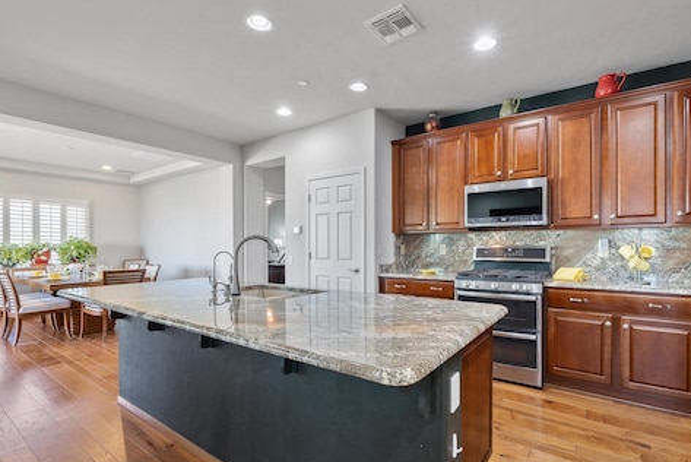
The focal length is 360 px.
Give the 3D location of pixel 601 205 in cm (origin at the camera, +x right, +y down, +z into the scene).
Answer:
(217, -21, 288)

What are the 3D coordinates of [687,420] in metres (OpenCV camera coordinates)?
(2.37, 1.31, 2.22)

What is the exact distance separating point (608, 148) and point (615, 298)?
4.12 feet

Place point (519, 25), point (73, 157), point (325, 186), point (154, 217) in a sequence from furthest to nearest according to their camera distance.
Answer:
point (154, 217)
point (73, 157)
point (325, 186)
point (519, 25)

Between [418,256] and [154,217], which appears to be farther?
[154,217]

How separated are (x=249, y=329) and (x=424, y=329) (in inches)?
25.5

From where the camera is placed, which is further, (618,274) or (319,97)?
(319,97)

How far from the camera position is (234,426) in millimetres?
1827

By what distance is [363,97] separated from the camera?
3.68m

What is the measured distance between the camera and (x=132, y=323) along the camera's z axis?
102 inches

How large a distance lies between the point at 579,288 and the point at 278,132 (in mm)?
3935

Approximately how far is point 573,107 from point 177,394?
373cm

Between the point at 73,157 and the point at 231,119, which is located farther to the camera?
the point at 73,157

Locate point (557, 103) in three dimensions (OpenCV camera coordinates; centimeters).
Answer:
(205, -122, 337)

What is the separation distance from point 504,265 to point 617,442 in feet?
5.92

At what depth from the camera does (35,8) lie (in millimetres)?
2461

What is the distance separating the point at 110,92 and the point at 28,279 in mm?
3257

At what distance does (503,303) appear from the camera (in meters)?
3.00

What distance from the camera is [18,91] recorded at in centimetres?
355

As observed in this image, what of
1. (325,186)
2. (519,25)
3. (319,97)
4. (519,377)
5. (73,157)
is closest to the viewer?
(519,25)

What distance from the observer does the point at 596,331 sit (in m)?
2.61

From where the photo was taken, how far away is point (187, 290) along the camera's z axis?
95.6 inches

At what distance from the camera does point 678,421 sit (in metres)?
2.21
